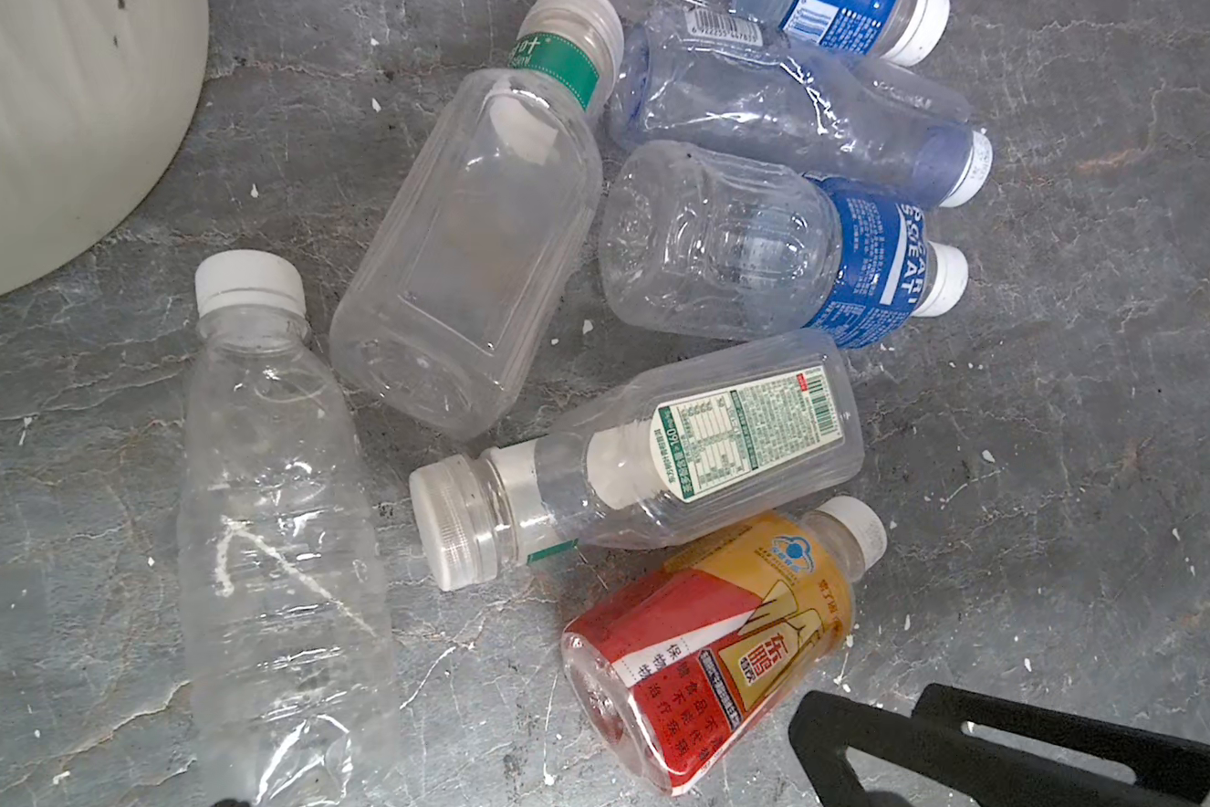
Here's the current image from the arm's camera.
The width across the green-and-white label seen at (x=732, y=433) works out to 2.9 cm.
